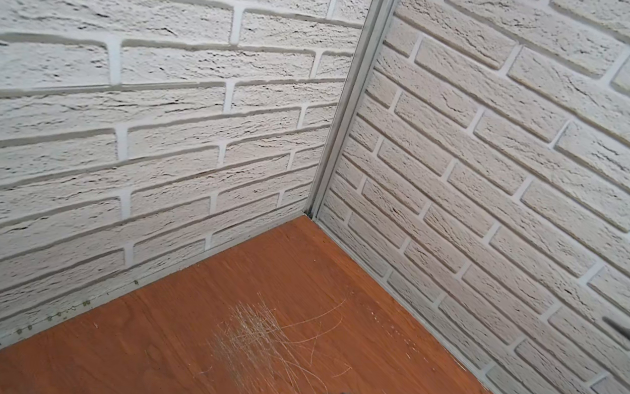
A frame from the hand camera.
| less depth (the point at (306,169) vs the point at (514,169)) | point at (514,169) |
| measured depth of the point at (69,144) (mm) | 400 |
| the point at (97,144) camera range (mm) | 420 |
